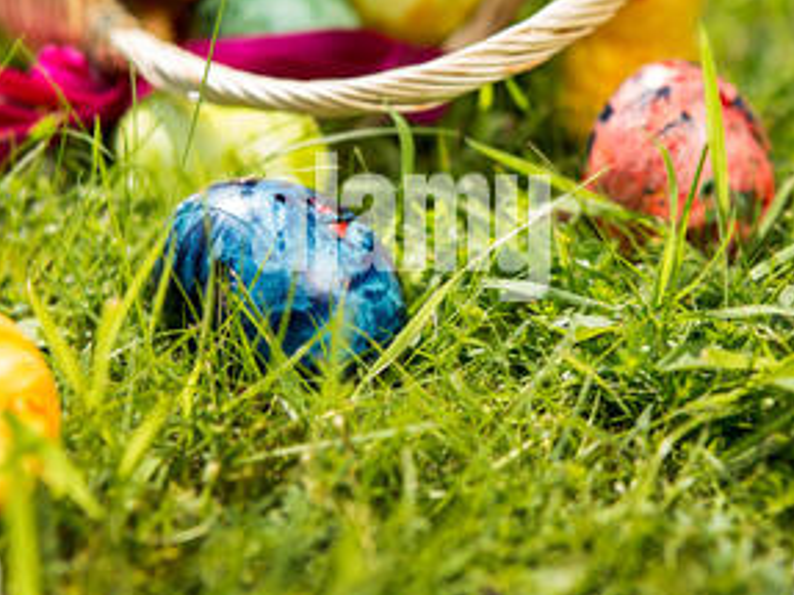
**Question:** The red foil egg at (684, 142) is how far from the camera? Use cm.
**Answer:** The depth is 42.0 cm.

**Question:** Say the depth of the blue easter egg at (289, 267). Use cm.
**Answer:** 37.9 cm.

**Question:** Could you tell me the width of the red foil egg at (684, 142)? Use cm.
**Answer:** Probably around 4.5 cm.

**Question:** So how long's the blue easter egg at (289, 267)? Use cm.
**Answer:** I make the blue easter egg at (289, 267) about 5.5 cm.

